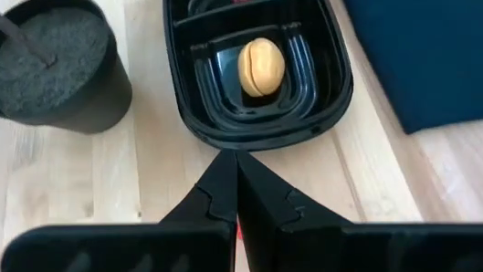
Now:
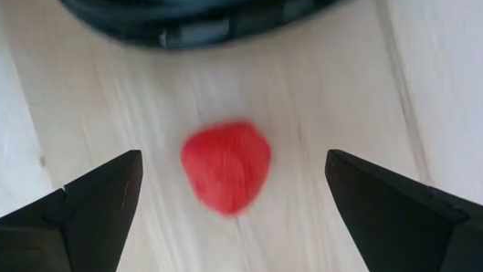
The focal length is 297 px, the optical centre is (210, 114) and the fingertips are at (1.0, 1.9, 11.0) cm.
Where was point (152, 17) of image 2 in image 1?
[219, 134]
